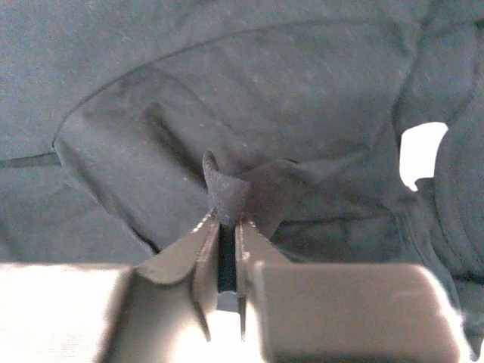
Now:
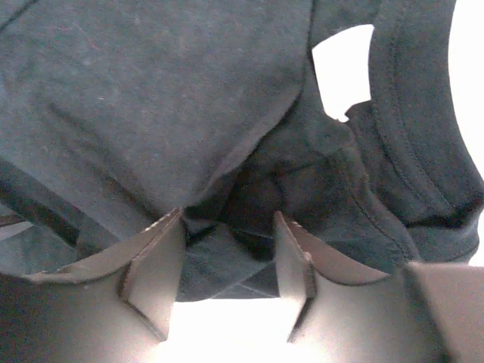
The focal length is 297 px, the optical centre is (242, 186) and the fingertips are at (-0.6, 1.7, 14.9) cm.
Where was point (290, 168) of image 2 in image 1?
[358, 216]
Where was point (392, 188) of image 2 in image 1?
[439, 247]
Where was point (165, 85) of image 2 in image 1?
[260, 128]
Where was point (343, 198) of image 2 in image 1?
[405, 247]
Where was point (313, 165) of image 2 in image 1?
[380, 217]
